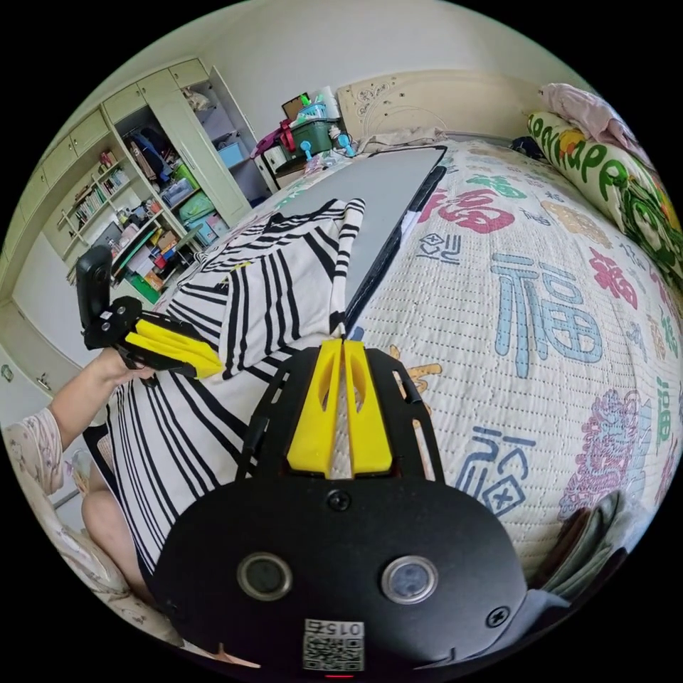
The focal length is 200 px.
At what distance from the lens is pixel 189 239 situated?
236.4 centimetres

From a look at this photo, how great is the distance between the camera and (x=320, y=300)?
0.355 meters

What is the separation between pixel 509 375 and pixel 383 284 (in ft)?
0.826

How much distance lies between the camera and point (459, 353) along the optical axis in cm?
24.3

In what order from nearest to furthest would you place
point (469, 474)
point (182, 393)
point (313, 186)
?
point (469, 474) → point (182, 393) → point (313, 186)

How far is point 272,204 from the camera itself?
113.3 cm

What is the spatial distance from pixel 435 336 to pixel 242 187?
4994mm

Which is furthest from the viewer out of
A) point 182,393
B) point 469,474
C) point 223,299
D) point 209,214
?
point 209,214

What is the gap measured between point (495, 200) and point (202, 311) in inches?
38.25

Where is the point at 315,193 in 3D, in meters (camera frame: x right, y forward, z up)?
(-0.131, 0.825, 0.775)

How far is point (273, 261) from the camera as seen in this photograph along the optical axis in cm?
49.9

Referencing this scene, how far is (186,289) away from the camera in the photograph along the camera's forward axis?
72.2 centimetres

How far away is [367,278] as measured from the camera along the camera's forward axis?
1.150 ft

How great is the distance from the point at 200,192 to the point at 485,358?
4.547m

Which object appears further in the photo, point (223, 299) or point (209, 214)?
point (209, 214)

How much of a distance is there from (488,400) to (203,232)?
175.15 inches

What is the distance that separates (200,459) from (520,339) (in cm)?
53.5

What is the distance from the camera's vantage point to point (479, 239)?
13.42 inches

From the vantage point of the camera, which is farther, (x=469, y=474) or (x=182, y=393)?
(x=182, y=393)

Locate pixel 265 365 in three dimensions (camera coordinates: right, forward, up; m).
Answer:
(-0.126, 0.316, -0.026)

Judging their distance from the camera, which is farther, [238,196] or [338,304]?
[238,196]

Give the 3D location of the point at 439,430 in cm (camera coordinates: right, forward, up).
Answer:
(11.2, 20.6, -9.4)

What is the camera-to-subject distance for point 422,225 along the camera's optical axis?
1.361 feet
